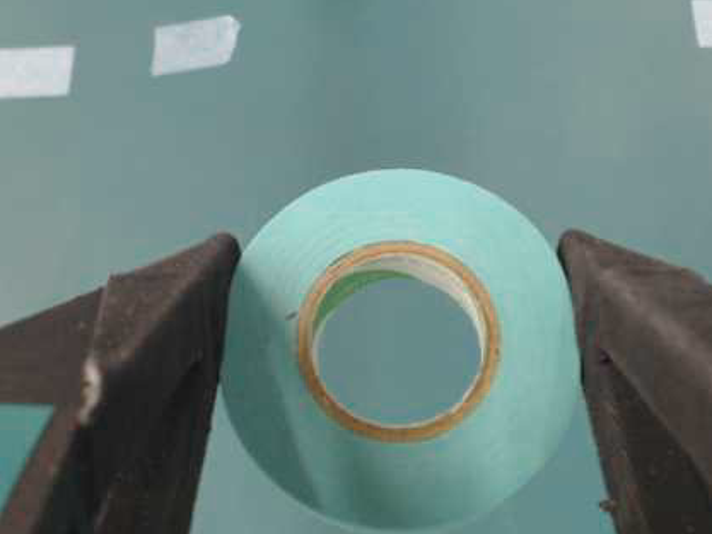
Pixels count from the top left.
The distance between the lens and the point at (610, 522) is 28.1 cm.
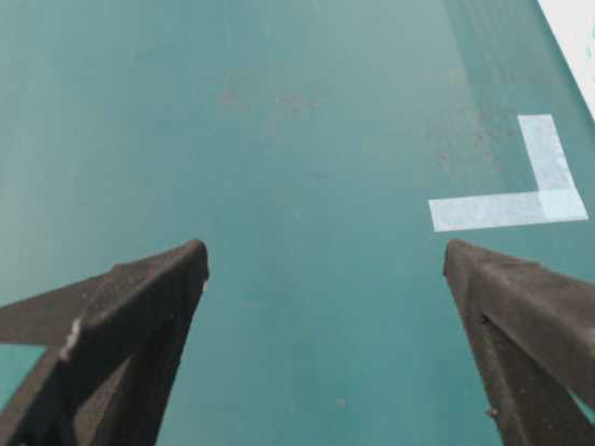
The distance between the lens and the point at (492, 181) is 33.4 cm.
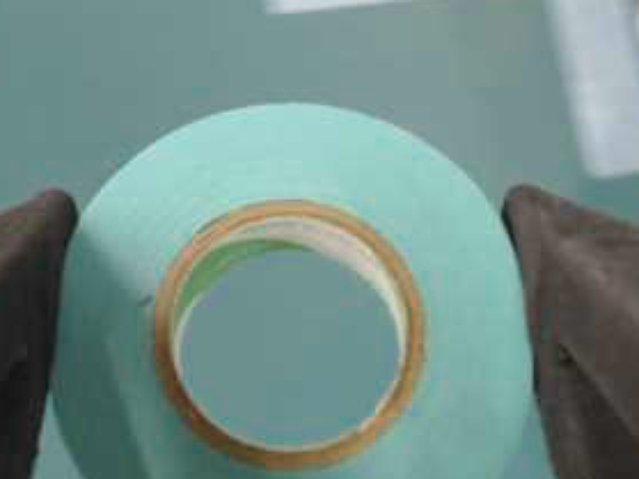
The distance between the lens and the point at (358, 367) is 33.0 cm.
